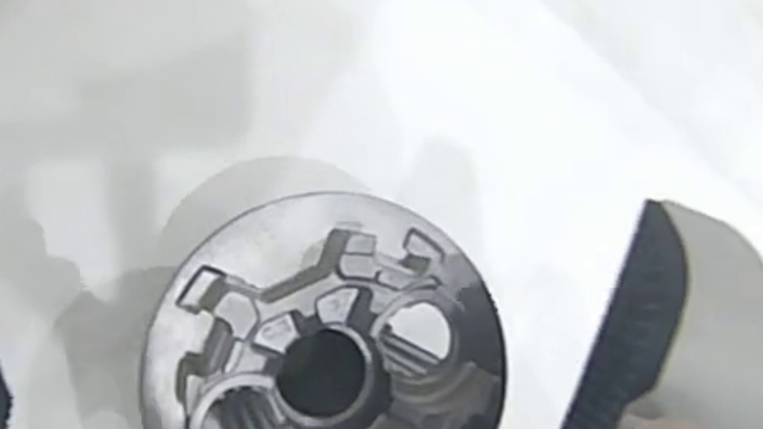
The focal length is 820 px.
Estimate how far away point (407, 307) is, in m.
0.13
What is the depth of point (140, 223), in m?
0.17
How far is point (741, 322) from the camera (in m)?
0.09
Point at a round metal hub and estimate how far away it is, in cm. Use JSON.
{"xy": [326, 353], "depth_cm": 12.7}
